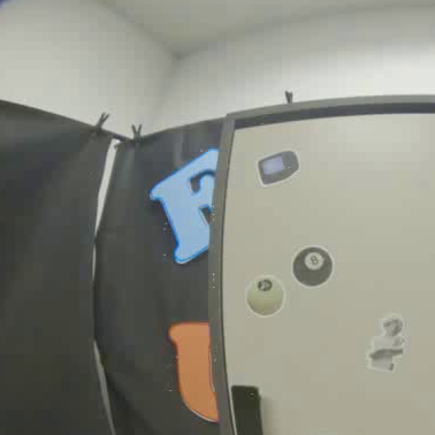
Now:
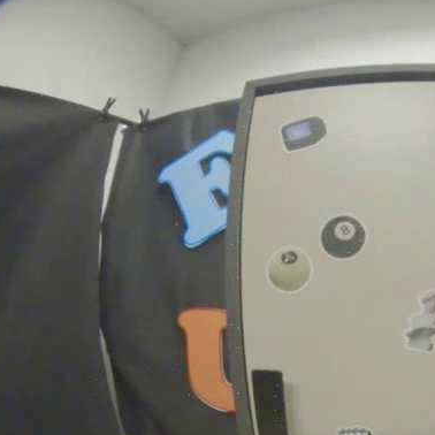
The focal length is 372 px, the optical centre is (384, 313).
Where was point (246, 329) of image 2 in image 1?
[227, 348]
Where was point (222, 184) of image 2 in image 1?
[210, 204]
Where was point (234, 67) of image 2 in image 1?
[224, 81]
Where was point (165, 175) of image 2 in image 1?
[156, 192]
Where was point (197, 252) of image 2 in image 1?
[187, 268]
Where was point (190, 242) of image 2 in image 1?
[180, 258]
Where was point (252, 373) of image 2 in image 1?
[232, 388]
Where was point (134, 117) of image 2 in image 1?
[127, 133]
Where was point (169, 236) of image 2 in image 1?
[161, 252]
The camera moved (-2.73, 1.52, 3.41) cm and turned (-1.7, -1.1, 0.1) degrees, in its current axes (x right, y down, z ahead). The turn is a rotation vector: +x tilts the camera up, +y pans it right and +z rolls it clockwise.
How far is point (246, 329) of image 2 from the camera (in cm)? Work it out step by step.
In image 1: (227, 348)
Lens distortion: too large to triangulate
Depth by eye ≈ 34.8 cm
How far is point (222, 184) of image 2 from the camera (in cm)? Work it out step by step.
In image 1: (210, 204)
Lens distortion: too large to triangulate
Depth by eye ≈ 83.0 cm
